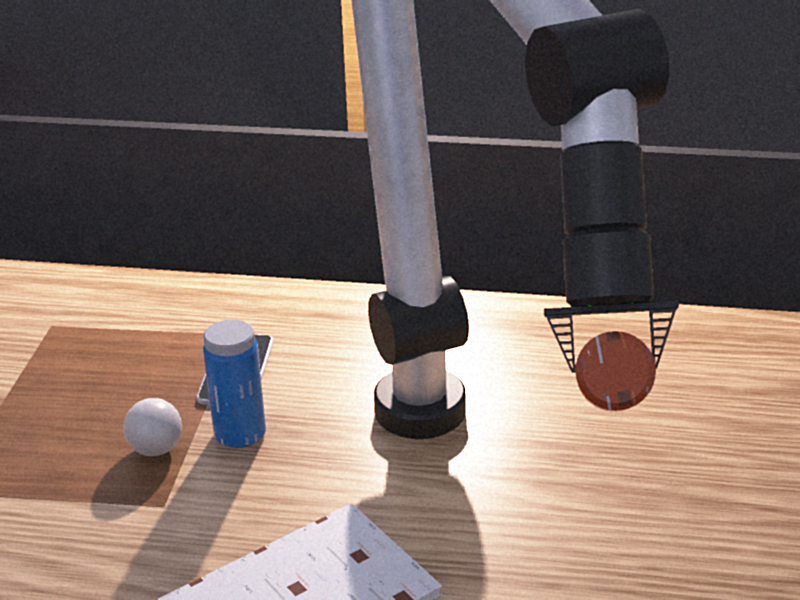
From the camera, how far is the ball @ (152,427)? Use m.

1.51 m.

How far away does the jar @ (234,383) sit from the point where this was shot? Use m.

1.50 m.

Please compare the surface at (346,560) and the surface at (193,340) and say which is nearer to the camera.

The surface at (346,560).

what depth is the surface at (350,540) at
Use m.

1.40 m.

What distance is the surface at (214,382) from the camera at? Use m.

1.51 m.

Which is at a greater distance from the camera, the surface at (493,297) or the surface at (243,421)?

The surface at (493,297).

